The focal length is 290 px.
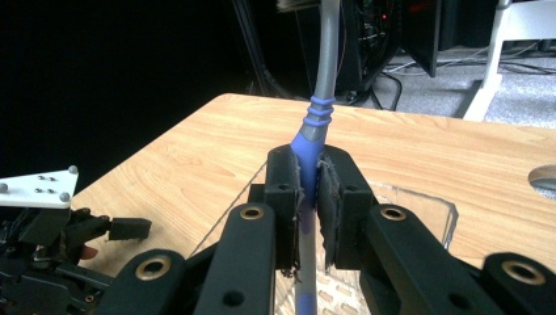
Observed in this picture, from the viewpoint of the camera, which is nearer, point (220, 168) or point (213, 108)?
point (220, 168)

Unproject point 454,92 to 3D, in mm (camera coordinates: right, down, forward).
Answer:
(923, -337, 1479)

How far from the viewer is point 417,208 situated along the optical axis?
13.7cm

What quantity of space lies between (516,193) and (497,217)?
3.5 centimetres

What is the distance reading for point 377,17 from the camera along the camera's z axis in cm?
166.9

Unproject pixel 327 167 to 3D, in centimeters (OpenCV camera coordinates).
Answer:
(1.6, 0.3, 9.2)

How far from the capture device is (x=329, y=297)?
8.79 inches

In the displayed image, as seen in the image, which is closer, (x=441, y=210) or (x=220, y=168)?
(x=441, y=210)

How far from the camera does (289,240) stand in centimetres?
7.9

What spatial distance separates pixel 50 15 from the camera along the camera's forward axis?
78.8 cm

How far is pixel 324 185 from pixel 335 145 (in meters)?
0.292

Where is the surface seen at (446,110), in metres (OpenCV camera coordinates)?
(0.818, -0.224, 1.373)

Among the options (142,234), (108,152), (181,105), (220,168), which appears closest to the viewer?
(142,234)

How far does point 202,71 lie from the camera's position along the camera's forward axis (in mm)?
1236

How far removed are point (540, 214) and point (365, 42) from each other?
5.173 feet

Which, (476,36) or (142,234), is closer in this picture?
(142,234)

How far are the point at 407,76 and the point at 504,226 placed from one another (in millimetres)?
1709

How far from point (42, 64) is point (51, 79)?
41 millimetres

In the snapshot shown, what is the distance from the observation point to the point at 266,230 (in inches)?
2.55

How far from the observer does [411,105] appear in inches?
58.46

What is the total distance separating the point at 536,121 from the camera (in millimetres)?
1170

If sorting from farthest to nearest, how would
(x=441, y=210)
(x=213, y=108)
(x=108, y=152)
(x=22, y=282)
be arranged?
1. (x=108, y=152)
2. (x=213, y=108)
3. (x=22, y=282)
4. (x=441, y=210)

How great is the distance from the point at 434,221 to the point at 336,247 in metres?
0.076
